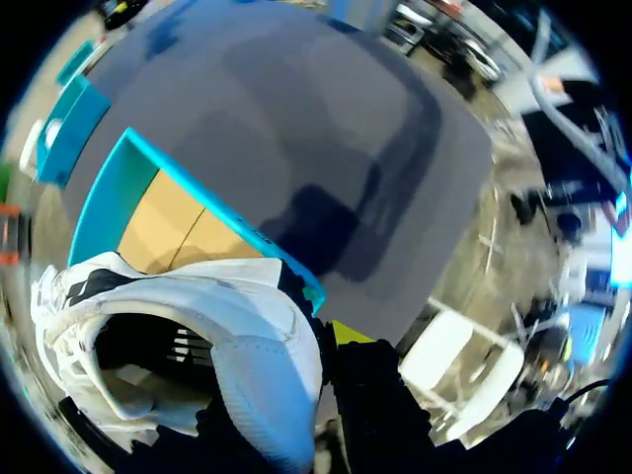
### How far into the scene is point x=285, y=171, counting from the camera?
13.7 inches

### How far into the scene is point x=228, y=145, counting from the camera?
13.2 inches

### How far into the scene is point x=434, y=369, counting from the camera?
30.1 inches

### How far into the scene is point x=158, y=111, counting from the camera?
12.3 inches

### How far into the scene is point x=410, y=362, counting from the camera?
29.4 inches

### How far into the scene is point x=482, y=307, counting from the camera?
51.0 inches

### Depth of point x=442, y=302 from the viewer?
48.8 inches

